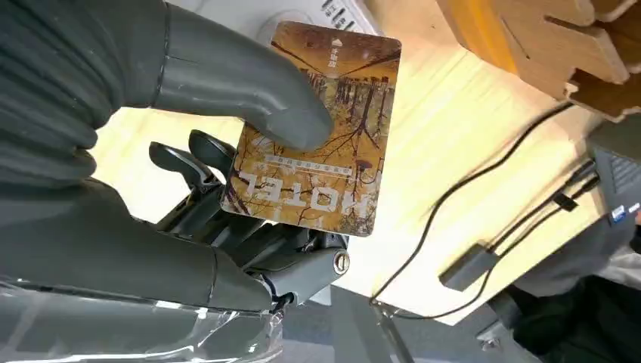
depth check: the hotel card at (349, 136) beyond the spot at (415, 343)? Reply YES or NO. NO
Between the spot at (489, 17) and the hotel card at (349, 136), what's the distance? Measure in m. 0.112 m
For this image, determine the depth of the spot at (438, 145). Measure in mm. 301 mm
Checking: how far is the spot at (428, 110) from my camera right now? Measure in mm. 273 mm
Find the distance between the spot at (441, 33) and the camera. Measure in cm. 23.5 cm
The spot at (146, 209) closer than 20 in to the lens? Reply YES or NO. YES
